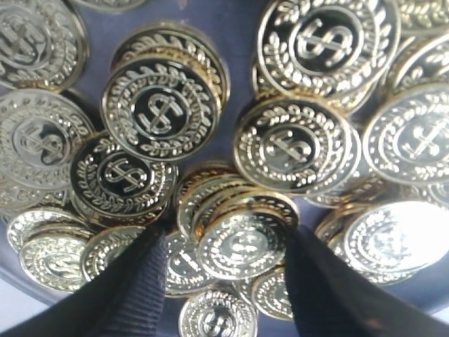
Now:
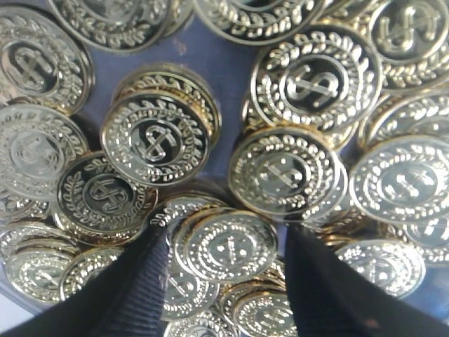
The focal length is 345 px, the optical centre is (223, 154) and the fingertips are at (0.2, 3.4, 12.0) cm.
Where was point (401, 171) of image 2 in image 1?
[418, 126]
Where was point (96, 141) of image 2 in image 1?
[97, 118]
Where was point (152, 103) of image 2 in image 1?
[151, 69]
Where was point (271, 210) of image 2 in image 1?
[280, 187]
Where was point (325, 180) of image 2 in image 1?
[335, 152]
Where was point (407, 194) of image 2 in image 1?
[426, 150]
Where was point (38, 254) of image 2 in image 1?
[51, 240]
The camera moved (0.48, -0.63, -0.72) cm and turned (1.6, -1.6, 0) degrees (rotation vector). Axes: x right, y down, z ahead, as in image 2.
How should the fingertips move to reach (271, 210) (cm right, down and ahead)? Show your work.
Same point in image 1: (280, 187)
Lens distortion: small
Corrected for the turn = (280, 187) rotated by (-1.6, 1.6, 0) degrees = (290, 197)
Disparity in x = 290 - 271 = 19 px
Pixels from centre = 290 - 223 = 67 px
Depth = (focal length * move right - pixels from centre * move ahead) / disparity = (345 * 0.48 - 67 * (-0.72)) / 19 = (165.6 - (-48.24)) / 19 = 213.84 / 19 = 11.3 cm
Right of the camera = (x - centre x) * depth / focal length = (271 - 223) * 11.3 / 345 = 1.6 cm
Down from the camera = (y - centre y) * depth / focal length = (210 - 154) * 11.3 / 345 = 1.8 cm
From the fingertips = (right, down, depth) - fingertips = (1.6, 1.8, 11.3) - (0.2, 3.4, 12.0) = (1.4, -1.6, -0.7) cm
Between the fingers? maybe
